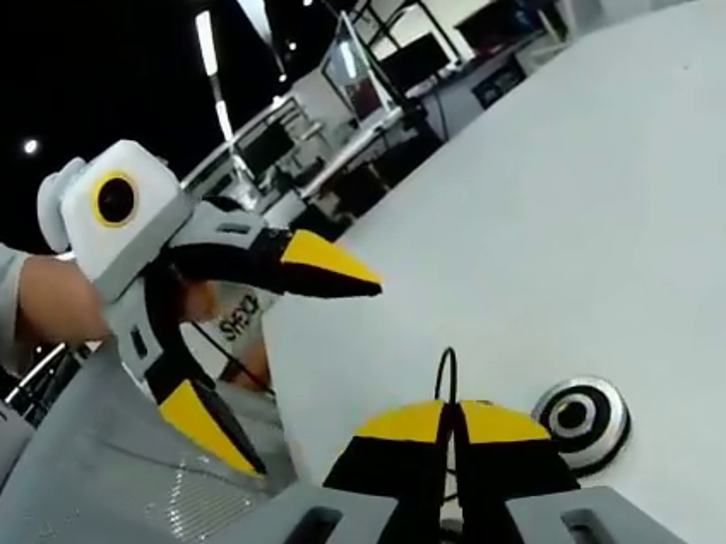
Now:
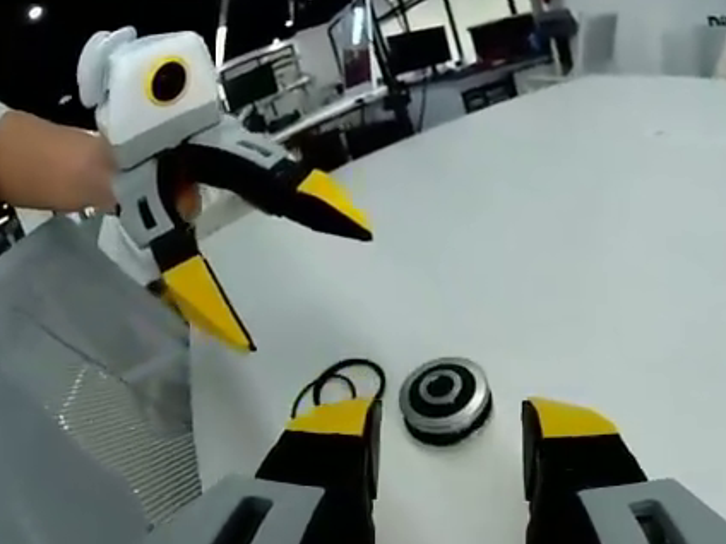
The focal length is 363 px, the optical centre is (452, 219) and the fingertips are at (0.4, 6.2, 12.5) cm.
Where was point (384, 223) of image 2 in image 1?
[421, 252]
